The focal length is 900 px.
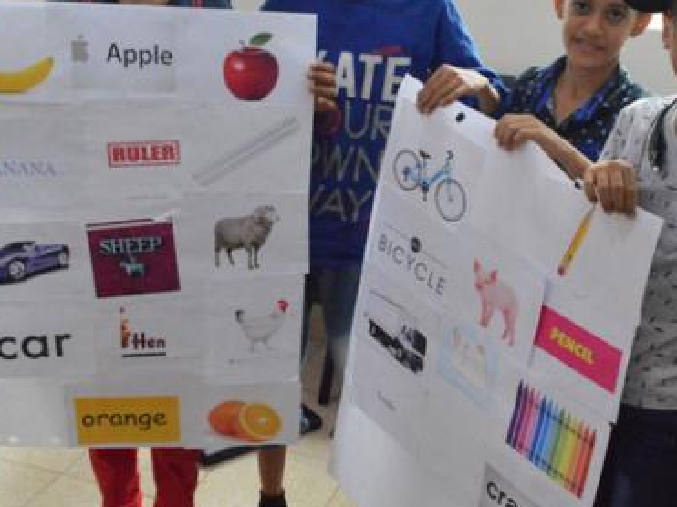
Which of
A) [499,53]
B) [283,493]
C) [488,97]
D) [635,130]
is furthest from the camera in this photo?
[499,53]

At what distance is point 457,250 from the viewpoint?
4.71 ft

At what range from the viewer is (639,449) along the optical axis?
1300mm

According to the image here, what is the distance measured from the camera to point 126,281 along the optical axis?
162cm

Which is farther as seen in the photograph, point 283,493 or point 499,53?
point 499,53

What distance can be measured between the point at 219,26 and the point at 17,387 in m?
0.74

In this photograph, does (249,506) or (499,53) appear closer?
(249,506)

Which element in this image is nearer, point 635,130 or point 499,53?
point 635,130

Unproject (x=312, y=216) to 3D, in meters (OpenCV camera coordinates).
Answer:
(-0.05, -0.07, 1.76)

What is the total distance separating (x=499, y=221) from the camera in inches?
53.0

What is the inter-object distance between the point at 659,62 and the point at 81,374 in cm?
199

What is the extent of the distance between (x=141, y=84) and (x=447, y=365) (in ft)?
2.27

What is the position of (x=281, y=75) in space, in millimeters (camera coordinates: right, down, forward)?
(-95, -303, 1526)

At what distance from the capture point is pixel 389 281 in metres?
1.58

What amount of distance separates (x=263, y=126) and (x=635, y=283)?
70 cm

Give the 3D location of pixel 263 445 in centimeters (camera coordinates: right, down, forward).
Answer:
(-15, 40, 190)

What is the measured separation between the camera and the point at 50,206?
156 cm

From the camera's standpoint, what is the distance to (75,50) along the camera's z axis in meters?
1.49

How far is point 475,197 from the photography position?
1386 millimetres

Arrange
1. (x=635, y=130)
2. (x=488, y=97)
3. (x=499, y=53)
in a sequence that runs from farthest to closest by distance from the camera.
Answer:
(x=499, y=53), (x=488, y=97), (x=635, y=130)

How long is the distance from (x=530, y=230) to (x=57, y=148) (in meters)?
0.80

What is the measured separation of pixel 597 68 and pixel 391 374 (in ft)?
2.11

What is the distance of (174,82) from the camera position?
1.52m
